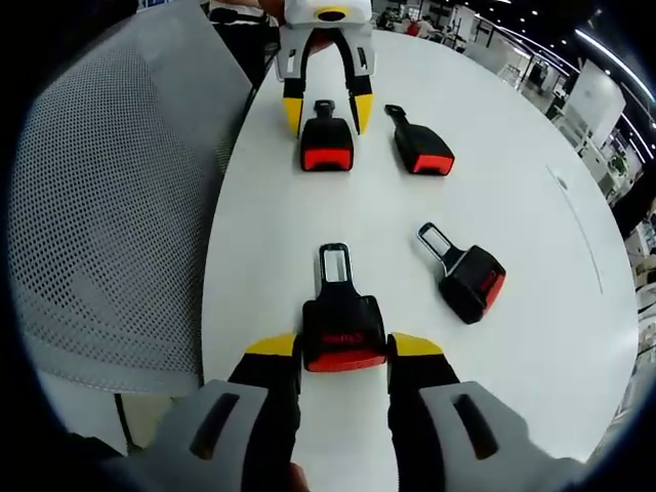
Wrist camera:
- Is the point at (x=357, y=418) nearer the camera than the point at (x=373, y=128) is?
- yes
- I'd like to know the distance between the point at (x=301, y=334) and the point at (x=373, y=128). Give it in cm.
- That's roughly 25.9 cm.
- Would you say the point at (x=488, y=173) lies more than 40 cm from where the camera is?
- no
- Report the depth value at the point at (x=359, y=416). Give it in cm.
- It's 11.3 cm away.
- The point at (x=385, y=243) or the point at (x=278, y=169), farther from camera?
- The point at (x=278, y=169) is the more distant one.
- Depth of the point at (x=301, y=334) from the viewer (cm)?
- Close to 13.3 cm.
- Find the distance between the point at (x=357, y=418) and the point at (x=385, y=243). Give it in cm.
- My estimate is 13.7 cm.
